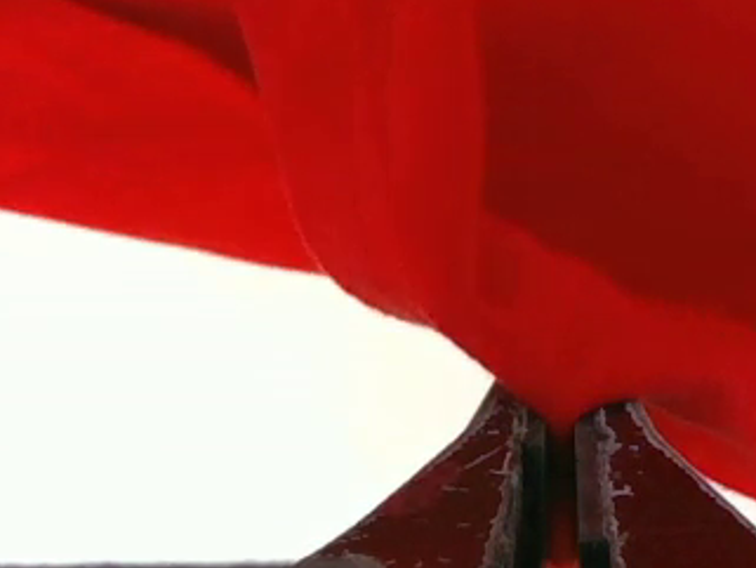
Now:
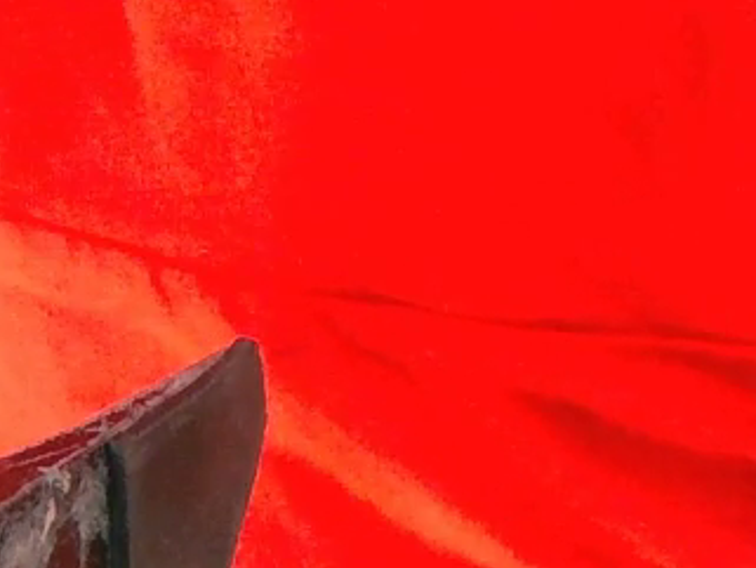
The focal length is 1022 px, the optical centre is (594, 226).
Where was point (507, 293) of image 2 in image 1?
[741, 47]
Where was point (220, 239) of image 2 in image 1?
out of view
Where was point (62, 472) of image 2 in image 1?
on the gripper
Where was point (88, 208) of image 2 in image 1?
out of view
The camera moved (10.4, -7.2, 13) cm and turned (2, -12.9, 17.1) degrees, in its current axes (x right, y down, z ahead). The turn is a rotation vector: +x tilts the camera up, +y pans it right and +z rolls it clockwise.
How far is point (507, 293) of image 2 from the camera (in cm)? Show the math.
Match in image 1: (741, 47)
Lens distortion: small
Corrected for the turn = (741, 47) rotated by (-2, 12.9, -17.1) degrees = (924, 2)
Parallax in x = 924 - 507 = 417 px
Pixels from centre = 924 - 594 = 330 px
Depth = (focal length · move right - pixels from centre · move ahead) / parallax = (1022 · 10.4 - 330 · 13) / 417 = (10628.8 - 4290) / 417 = 6338.8 / 417 = 15.2 cm
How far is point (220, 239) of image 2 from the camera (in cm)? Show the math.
Match in image 1: out of view, so can't triangulate
Depth by eye ≈ 15.5 cm
